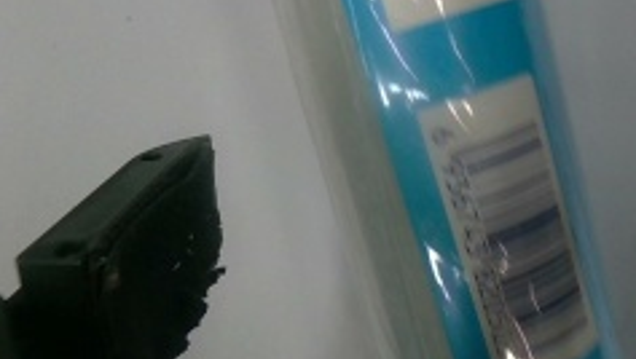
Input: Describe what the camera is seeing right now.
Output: A dark gripper finger with a ragged edge is at the lower left, and a shiny clear-and-blue plastic package with a barcode label is on the right, against a plain greyish background.
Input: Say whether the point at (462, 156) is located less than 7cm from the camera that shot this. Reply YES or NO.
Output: NO
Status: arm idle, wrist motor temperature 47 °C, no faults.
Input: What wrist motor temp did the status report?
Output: 47 °C
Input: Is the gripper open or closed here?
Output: I can't tell, since only one dark finger is clearly in view.
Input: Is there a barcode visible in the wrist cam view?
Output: Yes, there's a barcode on a white label.
